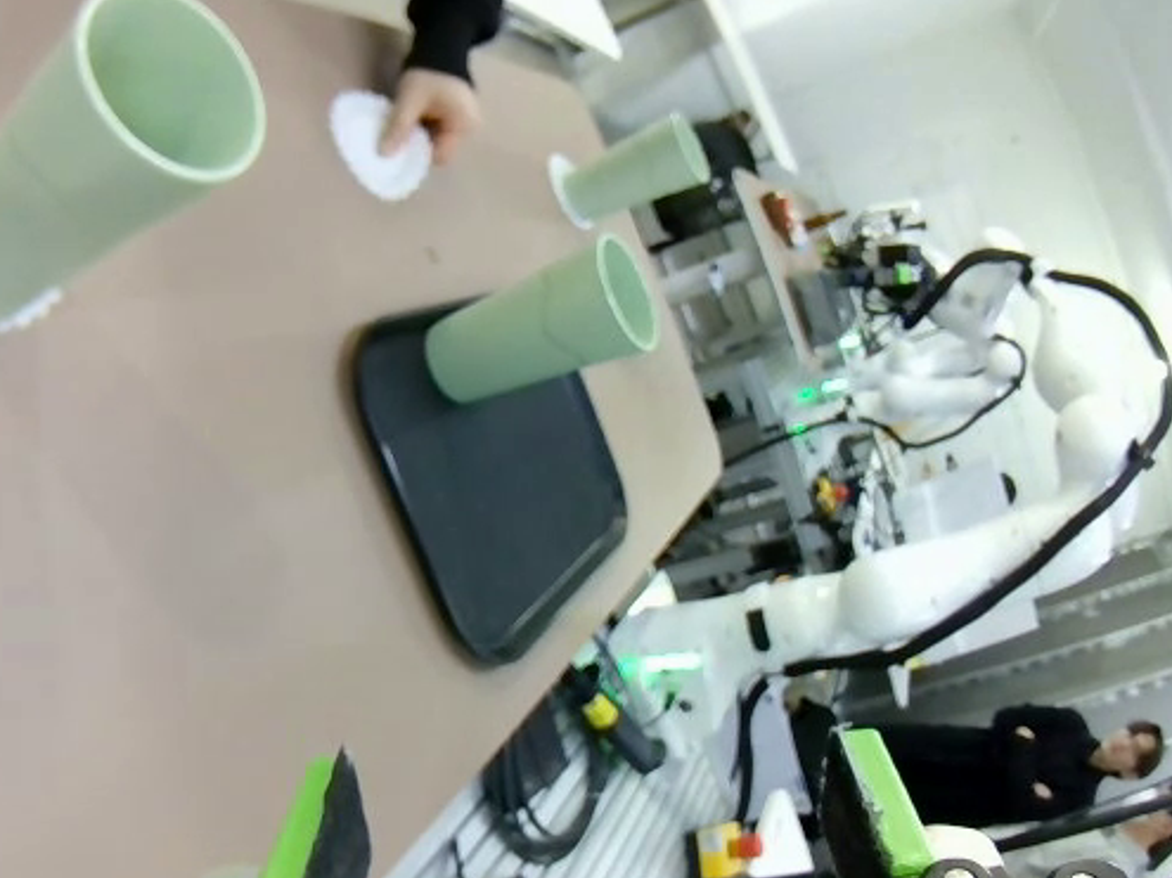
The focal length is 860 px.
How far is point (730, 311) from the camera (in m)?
2.971
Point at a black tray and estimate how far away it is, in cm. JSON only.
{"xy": [503, 483], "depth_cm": 69.3}
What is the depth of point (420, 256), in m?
0.678
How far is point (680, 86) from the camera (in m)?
3.622
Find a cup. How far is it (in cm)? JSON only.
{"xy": [583, 311], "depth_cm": 56.3}
